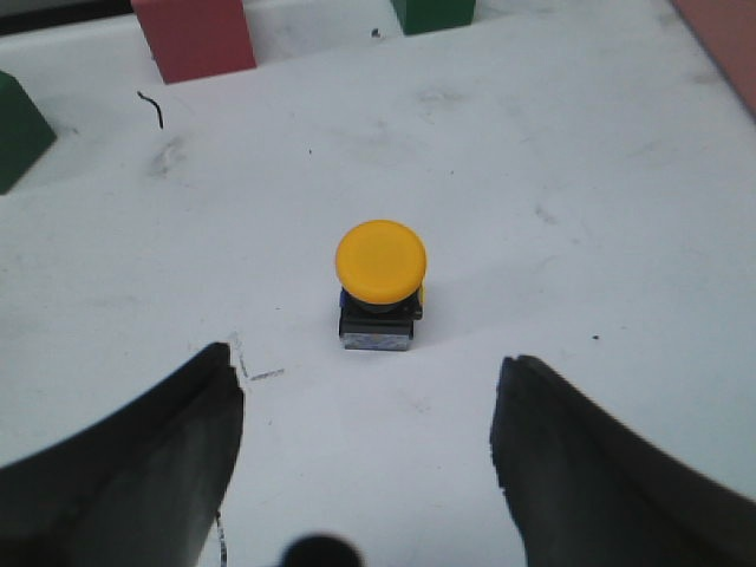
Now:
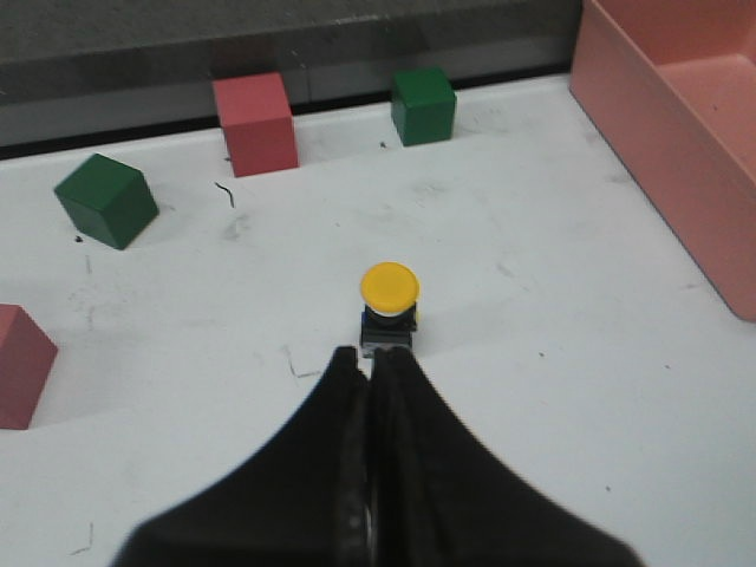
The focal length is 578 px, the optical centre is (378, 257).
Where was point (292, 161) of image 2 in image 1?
[246, 59]
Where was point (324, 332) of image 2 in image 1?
[290, 312]
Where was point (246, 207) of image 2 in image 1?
[180, 127]
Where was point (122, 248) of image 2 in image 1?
[4, 191]
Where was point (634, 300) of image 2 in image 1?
[731, 257]
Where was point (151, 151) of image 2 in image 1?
[44, 49]
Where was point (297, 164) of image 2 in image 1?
[253, 63]
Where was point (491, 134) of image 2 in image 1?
[526, 15]
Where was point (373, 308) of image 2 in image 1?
[355, 295]
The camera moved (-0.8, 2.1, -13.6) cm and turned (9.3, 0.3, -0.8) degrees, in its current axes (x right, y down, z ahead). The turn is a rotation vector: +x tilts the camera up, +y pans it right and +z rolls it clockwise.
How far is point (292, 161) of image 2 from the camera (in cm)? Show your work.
Match in image 1: (246, 59)
Lens distortion: small
Corrected for the turn = (246, 59) rotated by (-9.3, -0.3, 0.8) degrees = (250, 157)
Parallax in x = 250 − 292 = -42 px
Pixels from centre = 250 − 378 = -128 px
Depth = (focal length × move right − pixels from centre × move ahead) ÷ parallax = (578 × (-0.8) − (-128) × (-13.6)) ÷ (-42) = (-462.4 − 1740.8) ÷ (-42) = -2203.2 ÷ (-42) = 52.5 cm
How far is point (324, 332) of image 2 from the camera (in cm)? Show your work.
Match in image 1: (290, 312)
Lens distortion: small
Corrected for the turn = (290, 312) rotated by (-9.3, -0.3, 0.8) degrees = (283, 408)
Parallax in y = 408 − 332 = 76 px
Pixels from centre = 408 − 257 = 151 px
Depth = (focal length × move down − pixels from centre × move ahead) ÷ parallax = (578 × 2.1 − 151 × (-13.6)) ÷ 76 = (1213.8 − (-2053.6)) ÷ 76 = 3267.4 ÷ 76 = 43.0 cm
